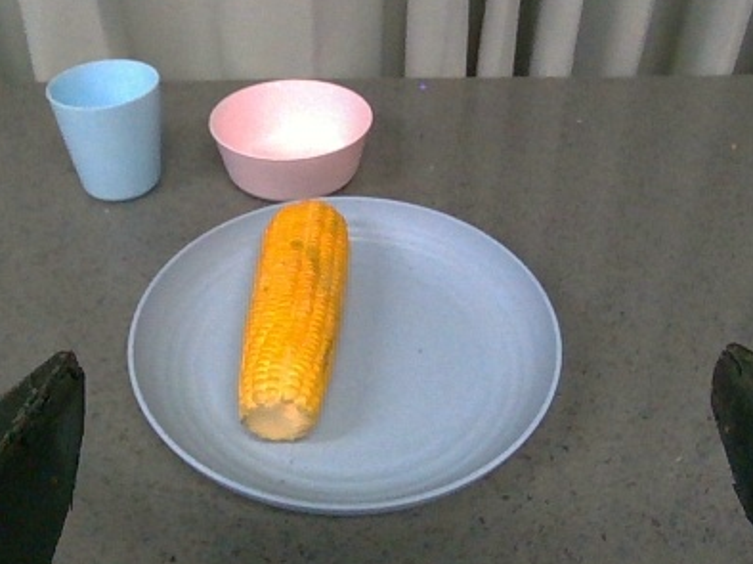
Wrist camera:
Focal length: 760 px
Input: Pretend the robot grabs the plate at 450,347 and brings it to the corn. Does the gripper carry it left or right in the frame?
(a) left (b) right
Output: (a) left
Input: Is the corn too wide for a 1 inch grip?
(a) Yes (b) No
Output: (a) Yes
